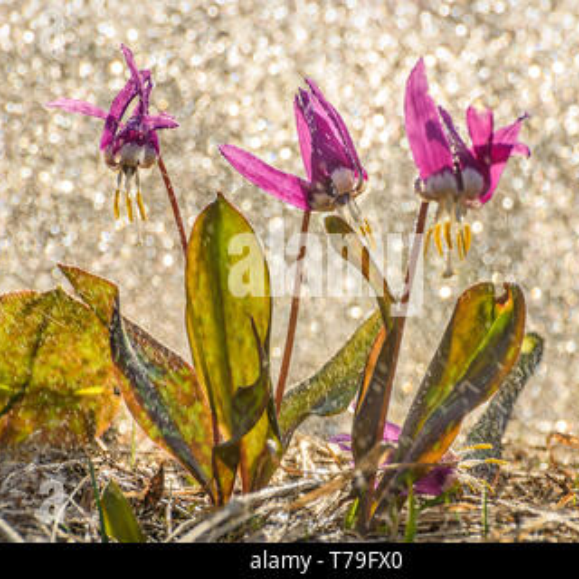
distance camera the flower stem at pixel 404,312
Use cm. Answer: 37.1 cm
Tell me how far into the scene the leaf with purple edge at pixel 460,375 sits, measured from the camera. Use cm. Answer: 39.5 cm
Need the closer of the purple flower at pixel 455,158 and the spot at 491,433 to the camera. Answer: the purple flower at pixel 455,158
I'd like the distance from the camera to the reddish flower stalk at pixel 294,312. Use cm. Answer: 39.6 cm
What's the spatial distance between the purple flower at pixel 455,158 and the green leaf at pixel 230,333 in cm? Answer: 9.1 cm
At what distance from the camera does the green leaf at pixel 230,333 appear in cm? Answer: 39.6 cm
